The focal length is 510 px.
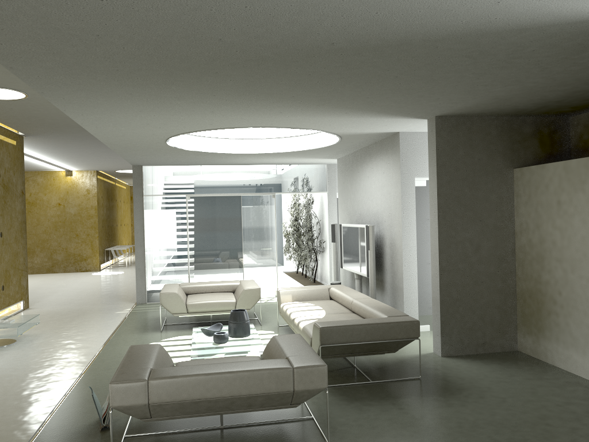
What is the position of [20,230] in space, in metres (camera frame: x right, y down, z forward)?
(-5.11, 0.18, 9.50)

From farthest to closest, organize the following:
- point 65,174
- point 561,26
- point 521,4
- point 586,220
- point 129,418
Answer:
point 65,174, point 586,220, point 129,418, point 561,26, point 521,4

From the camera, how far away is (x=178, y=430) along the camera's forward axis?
390 cm

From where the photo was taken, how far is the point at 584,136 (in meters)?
5.79

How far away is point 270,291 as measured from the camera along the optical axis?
10.4 metres

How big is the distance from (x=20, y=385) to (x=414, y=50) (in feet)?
15.9

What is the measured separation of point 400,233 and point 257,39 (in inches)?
168

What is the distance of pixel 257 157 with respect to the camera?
9179mm

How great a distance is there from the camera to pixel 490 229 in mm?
5834

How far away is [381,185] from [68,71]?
4.84m

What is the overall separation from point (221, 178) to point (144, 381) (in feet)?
23.5

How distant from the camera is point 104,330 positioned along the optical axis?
7.60 meters

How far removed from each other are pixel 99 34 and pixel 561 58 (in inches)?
123

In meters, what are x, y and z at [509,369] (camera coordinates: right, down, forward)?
(2.20, 1.52, 5.22)

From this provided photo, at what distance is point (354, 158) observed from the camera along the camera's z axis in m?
8.72

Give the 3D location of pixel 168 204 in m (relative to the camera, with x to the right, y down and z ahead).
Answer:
(-2.49, -0.32, 10.07)

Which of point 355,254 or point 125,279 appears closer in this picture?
point 355,254

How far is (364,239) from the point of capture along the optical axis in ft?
24.9

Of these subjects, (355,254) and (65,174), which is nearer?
(355,254)

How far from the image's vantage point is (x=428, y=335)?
6.76 meters

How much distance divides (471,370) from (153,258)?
669 centimetres

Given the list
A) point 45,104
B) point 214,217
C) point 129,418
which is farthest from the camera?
point 214,217

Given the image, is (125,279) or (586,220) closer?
(586,220)
